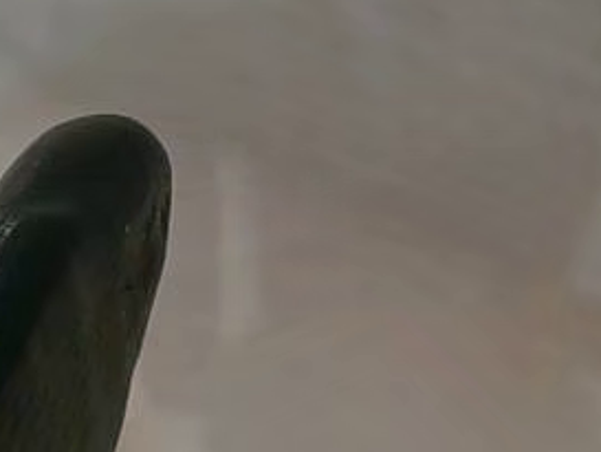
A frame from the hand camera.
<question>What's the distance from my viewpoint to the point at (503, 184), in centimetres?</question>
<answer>11.2cm</answer>
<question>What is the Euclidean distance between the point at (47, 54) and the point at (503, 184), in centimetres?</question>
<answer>6.8cm</answer>
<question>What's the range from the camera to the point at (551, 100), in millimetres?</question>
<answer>102mm</answer>
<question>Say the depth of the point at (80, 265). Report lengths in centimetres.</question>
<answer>7.5cm</answer>
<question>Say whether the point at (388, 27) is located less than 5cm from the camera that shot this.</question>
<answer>nope</answer>
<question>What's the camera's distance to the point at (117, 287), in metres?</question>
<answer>0.084m</answer>
